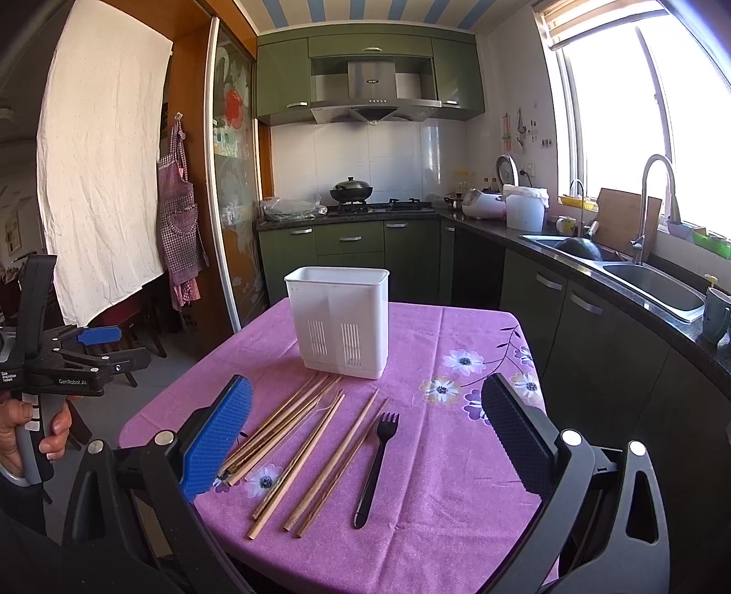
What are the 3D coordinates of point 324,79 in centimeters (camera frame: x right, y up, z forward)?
(-32.8, 188.7, 183.3)

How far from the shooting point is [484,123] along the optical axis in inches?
69.44

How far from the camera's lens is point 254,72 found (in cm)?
148.1

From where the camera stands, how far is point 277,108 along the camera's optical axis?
1.631 meters

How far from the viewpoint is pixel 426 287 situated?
2066 millimetres

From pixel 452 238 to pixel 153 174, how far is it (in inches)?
69.57

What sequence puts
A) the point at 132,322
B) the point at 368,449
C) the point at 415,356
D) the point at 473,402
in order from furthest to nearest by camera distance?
the point at 132,322 > the point at 415,356 > the point at 473,402 > the point at 368,449

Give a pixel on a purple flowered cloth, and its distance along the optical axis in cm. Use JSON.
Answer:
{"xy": [458, 457], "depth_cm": 27.5}

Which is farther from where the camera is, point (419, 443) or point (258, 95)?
point (258, 95)

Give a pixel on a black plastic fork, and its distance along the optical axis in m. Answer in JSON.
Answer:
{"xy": [376, 460], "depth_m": 0.280}

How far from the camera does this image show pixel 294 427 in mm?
335

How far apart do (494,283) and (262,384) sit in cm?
108.7

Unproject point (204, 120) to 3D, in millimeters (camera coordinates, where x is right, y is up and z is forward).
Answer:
(-786, 899, 1019)

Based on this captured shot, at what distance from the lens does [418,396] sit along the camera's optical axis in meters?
0.379

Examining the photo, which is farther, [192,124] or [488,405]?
[192,124]

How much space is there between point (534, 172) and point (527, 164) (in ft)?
0.293

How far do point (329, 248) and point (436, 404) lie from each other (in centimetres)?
166.1

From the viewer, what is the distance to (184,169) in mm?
1133

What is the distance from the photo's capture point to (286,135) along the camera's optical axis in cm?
204.4

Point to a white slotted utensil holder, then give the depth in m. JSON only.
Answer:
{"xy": [340, 320], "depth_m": 0.391}

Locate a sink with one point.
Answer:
[648, 284]

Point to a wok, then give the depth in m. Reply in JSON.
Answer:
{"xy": [350, 188], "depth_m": 1.887}
